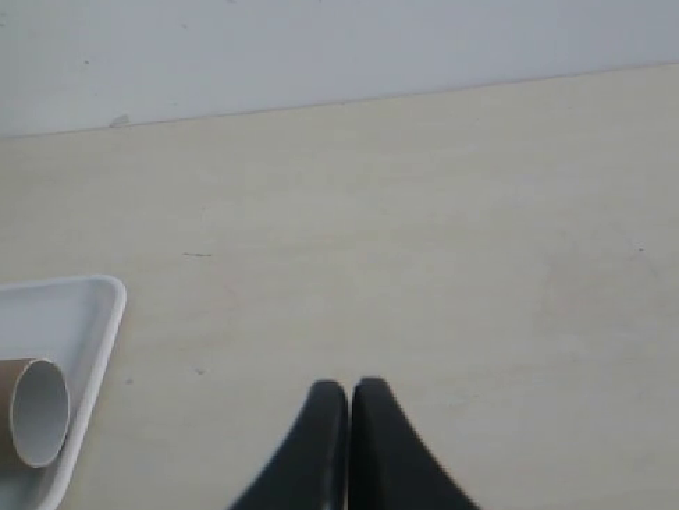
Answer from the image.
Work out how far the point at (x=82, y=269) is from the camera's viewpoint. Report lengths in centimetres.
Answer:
48.1 cm
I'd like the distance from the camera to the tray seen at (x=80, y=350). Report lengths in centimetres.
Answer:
41.0 cm
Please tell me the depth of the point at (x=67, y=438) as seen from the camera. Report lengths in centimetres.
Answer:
35.1 cm
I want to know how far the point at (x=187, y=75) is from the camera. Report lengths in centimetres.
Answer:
64.4 cm
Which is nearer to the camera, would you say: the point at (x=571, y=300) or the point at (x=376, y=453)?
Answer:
The point at (x=376, y=453)
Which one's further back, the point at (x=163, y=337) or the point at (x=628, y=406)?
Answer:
The point at (x=163, y=337)
